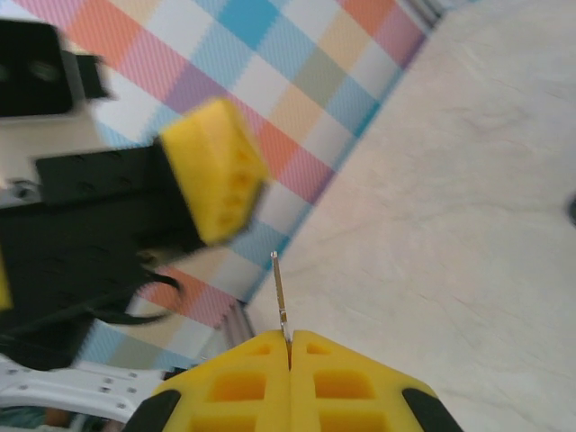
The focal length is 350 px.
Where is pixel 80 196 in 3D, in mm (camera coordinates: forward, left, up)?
(153, 88, 9)

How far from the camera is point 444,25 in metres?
0.655

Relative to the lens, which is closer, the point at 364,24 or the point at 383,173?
the point at 383,173

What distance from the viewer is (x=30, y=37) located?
0.507 ft

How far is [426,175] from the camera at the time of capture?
0.483 metres

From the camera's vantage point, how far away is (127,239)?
0.522 feet

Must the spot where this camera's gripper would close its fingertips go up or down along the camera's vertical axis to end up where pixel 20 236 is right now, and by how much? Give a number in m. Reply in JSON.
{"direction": "up", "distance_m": 0.028}

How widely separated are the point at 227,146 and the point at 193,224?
0.054 meters

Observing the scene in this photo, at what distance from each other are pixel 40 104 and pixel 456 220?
394 millimetres

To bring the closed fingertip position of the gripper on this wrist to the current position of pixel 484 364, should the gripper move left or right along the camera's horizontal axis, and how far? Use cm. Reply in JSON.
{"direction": "right", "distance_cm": 17.0}

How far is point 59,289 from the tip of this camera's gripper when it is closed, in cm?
10.0

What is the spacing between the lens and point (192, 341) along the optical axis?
771mm

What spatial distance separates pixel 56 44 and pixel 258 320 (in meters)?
0.556

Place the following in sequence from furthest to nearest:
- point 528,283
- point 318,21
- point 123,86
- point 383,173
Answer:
point 318,21
point 123,86
point 383,173
point 528,283

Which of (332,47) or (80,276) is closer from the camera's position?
(80,276)

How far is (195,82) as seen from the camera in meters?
0.637

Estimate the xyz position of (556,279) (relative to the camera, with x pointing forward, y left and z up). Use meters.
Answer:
(0.288, -0.224, -0.051)

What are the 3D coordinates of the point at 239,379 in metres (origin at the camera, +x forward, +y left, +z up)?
(0.071, 0.009, -0.033)

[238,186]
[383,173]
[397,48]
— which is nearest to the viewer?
[238,186]

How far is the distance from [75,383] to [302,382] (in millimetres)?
440

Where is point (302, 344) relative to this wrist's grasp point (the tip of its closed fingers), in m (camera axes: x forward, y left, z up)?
(-0.011, -0.003, 0.006)

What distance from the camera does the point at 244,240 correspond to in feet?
2.452

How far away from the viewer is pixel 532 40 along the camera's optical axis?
0.450 meters

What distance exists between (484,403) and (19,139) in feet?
1.183

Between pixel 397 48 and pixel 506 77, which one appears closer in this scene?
pixel 506 77

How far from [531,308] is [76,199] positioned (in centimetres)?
33.8

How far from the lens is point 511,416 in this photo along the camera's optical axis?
0.869 ft
